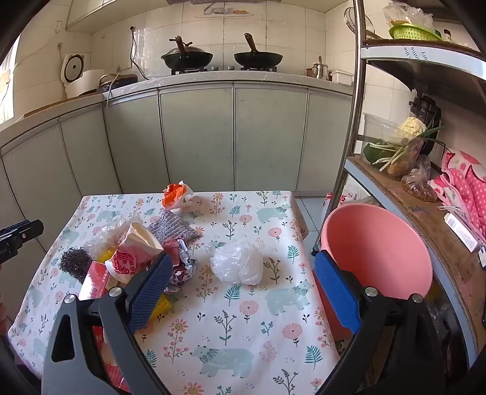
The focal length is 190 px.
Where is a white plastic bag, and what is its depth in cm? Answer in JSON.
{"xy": [237, 262], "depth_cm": 20.9}
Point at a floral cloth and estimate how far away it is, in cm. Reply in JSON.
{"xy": [225, 339], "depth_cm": 16.5}
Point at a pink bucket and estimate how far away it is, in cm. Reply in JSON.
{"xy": [368, 242], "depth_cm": 32.8}
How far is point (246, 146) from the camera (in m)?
0.996
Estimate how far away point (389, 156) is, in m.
0.397
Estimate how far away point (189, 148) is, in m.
0.977
